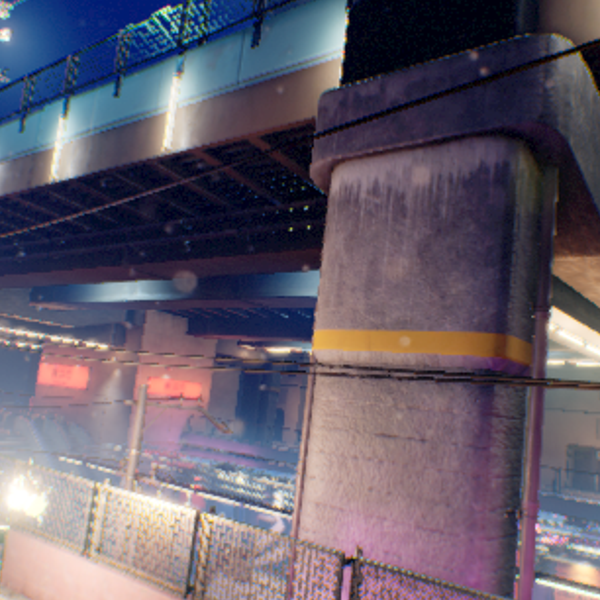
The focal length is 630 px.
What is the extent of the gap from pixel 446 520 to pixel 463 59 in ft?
21.5

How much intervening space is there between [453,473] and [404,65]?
630cm

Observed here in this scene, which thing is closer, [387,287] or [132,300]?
[387,287]

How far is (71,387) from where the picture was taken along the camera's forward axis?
4513cm

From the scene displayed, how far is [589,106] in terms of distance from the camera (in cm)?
944

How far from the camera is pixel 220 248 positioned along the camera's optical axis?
18360 millimetres

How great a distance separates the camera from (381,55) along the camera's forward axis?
10.4 m

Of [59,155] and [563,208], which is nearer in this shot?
[563,208]

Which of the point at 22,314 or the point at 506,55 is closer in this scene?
the point at 506,55

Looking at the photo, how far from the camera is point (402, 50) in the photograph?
10129 mm

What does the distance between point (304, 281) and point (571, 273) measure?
481 inches

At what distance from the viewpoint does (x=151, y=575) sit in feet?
29.6

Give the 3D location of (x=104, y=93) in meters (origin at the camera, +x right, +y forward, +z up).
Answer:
(-5.25, 17.29, 5.55)

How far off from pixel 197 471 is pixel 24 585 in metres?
14.5

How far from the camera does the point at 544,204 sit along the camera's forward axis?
9.03 metres

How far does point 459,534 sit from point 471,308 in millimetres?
2973

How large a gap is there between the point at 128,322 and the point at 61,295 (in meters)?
7.59

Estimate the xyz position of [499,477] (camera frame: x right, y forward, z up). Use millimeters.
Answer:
(2675, 8264, -2392)

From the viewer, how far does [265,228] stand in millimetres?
16819

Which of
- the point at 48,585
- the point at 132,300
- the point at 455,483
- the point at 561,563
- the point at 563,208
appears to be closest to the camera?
the point at 455,483

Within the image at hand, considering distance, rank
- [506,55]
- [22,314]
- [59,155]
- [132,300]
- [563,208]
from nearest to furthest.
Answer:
[506,55], [563,208], [59,155], [132,300], [22,314]

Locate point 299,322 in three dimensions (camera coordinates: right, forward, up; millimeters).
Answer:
(-13, 37799, -1433)

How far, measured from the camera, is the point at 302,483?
33.6ft
